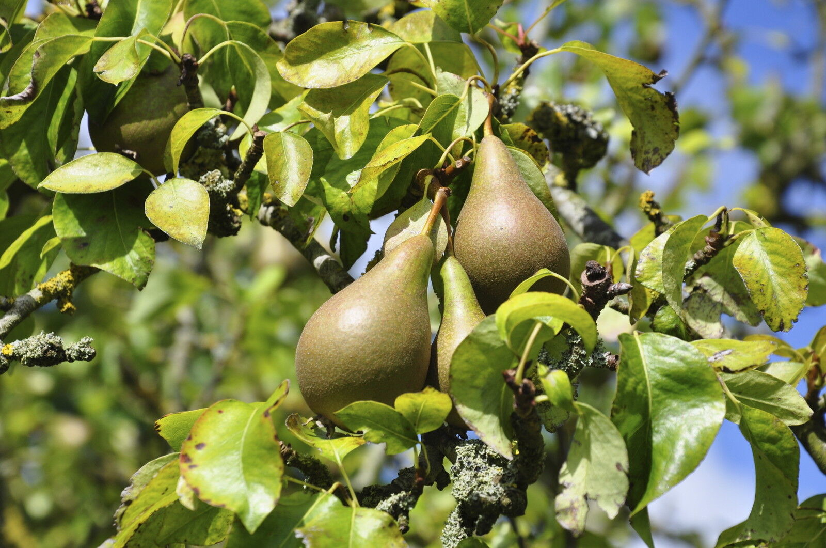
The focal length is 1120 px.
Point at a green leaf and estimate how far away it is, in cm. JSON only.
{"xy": [664, 411], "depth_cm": 52.0}
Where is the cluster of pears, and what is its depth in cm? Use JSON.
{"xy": [397, 295], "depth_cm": 55.4}
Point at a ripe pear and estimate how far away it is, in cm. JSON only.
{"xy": [370, 334], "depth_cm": 53.8}
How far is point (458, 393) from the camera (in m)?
0.506
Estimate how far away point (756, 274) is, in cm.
62.4
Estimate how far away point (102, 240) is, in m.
0.644
